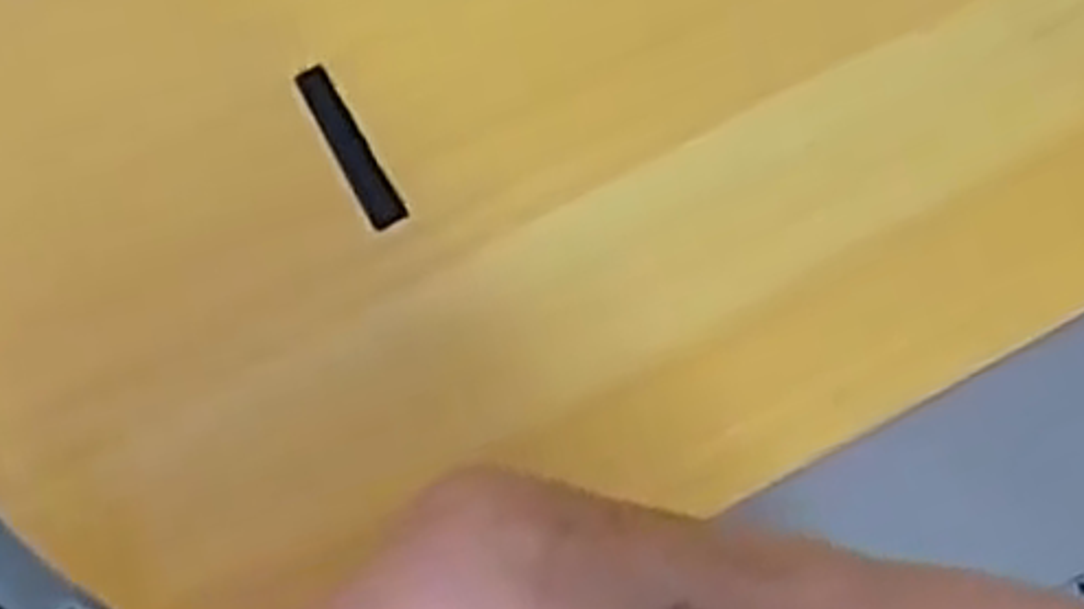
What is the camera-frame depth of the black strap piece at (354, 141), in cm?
46.4
